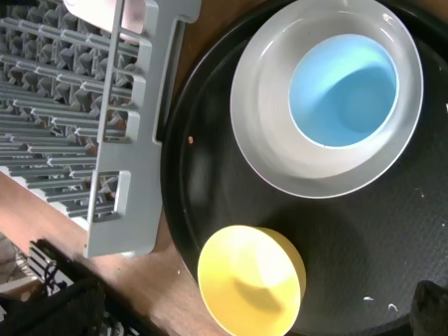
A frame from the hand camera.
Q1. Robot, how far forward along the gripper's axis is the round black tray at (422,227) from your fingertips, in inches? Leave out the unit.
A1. 6.6

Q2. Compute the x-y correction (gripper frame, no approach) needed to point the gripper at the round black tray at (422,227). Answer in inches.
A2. 5.7 to the right / 3.3 down

